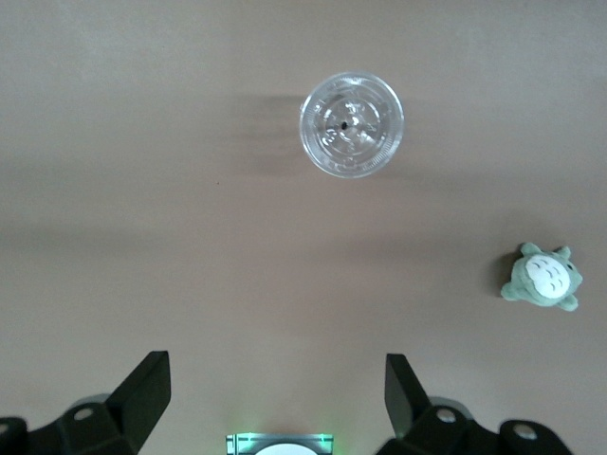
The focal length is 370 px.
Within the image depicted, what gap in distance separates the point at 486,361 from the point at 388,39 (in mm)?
536

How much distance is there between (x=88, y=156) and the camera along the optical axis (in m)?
0.483

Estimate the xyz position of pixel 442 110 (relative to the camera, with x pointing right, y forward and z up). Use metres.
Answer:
(0.179, 0.480, 0.156)

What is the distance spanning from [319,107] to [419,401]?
28.2 centimetres

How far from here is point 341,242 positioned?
0.539 m

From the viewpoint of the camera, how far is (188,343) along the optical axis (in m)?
0.589

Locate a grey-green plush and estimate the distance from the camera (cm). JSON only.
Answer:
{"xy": [542, 280], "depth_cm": 50.2}

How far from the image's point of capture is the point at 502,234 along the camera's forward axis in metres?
0.545

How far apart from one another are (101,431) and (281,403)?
0.597 meters

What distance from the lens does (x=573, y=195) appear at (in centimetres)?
52.7

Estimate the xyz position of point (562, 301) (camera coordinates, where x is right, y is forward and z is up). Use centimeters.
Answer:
(36.2, 51.3, -10.3)

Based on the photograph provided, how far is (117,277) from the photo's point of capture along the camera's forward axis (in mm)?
545

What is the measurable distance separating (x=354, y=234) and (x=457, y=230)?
15.3cm

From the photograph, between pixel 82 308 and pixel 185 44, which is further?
pixel 82 308

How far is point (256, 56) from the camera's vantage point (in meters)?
0.449

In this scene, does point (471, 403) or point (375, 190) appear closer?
point (375, 190)

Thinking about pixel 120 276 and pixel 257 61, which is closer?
pixel 257 61

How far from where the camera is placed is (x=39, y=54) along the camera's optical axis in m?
0.439
